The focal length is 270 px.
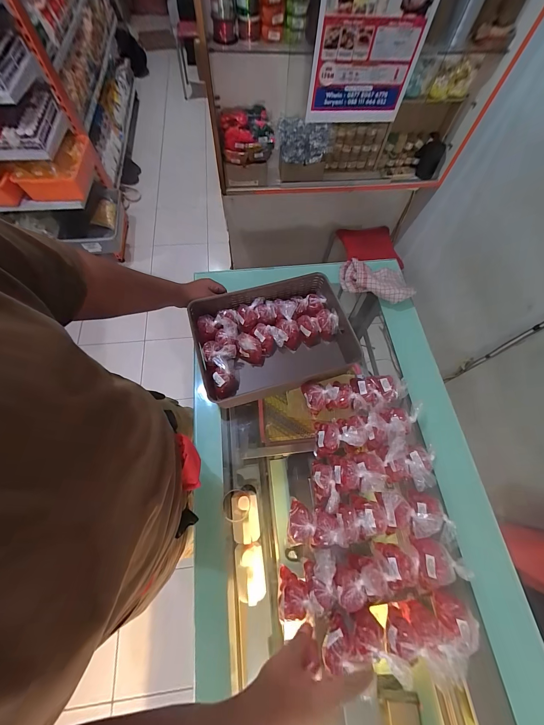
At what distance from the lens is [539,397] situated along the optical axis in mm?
852

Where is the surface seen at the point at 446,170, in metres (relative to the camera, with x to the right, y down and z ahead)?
(0.753, -0.828, 1.171)

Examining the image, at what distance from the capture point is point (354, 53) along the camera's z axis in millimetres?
798

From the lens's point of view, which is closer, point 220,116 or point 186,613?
point 220,116

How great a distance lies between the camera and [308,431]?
2.597ft

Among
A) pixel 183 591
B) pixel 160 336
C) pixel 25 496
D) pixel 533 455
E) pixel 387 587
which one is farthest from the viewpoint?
pixel 160 336

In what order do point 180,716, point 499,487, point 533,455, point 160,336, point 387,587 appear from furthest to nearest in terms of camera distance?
point 160,336, point 499,487, point 533,455, point 387,587, point 180,716

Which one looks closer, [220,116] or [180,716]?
[180,716]

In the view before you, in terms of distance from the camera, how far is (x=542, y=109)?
88.1 cm

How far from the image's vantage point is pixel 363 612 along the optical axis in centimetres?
45.8

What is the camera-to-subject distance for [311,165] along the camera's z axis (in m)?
1.10

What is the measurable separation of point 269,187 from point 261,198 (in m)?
0.09

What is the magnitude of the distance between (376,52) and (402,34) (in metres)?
0.09

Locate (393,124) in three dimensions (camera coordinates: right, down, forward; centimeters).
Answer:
(45.6, -89.8, 102.5)

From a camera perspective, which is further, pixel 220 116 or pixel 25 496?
pixel 220 116

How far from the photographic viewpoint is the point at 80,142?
1.48m

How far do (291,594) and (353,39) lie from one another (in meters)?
1.41

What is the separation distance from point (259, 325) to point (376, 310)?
488 millimetres

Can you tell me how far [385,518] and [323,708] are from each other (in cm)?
25.7

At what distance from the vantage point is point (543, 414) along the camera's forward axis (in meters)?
0.84

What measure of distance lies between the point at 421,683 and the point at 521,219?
1.62 metres

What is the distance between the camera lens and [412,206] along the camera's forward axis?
136.9 cm

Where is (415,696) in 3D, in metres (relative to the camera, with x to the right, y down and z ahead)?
(0.332, 0.771, 0.628)
